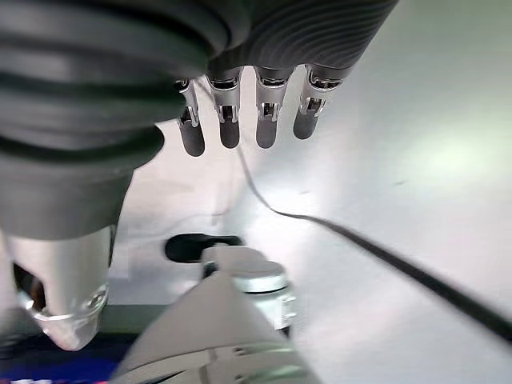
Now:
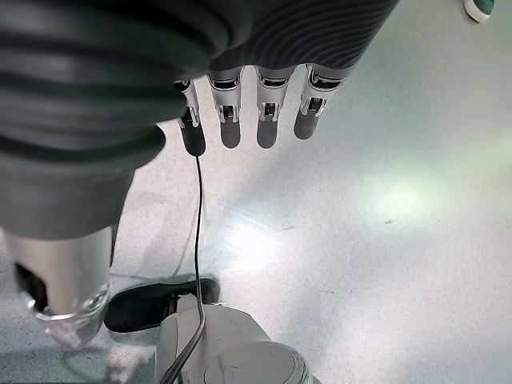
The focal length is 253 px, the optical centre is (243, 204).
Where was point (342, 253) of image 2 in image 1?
[353, 213]
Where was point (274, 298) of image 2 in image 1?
[291, 250]
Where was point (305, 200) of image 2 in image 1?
[319, 167]
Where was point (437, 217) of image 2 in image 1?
[450, 179]
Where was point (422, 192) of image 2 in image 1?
[436, 156]
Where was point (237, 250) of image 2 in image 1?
[259, 212]
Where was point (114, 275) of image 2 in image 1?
[163, 231]
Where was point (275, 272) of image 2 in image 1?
[292, 230]
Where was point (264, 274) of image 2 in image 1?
[282, 231]
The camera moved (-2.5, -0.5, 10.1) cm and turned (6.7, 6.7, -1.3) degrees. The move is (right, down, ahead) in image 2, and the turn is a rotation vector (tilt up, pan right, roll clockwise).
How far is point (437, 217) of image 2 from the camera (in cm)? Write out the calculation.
Match in image 1: (450, 179)
Lens distortion: small
With the camera's turn undone = (450, 179) rotated by (-6.7, -6.7, 1.3) degrees = (404, 214)
Disparity in x = 404 - 437 = -33 px
Pixels from centre = 404 - 243 = 161 px
Depth = (focal length * move right - pixels from centre * move ahead) / disparity = (253 * (-2.5) - 161 * 10.1) / (-33) = (-632.5 - 1626.1) / (-33) = -2258.6 / (-33) = 68.4 cm
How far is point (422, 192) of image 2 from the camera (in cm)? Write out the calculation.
Match in image 1: (436, 156)
Lens distortion: small
With the camera's turn undone = (436, 156) rotated by (-6.7, -6.7, 1.3) degrees = (391, 192)
Disparity in x = 391 - 422 = -31 px
Pixels from centre = 391 - 243 = 148 px
Depth = (focal length * move right - pixels from centre * move ahead) / disparity = (253 * (-2.5) - 148 * 10.1) / (-31) = (-632.5 - 1494.8) / (-31) = -2127.3 / (-31) = 68.6 cm
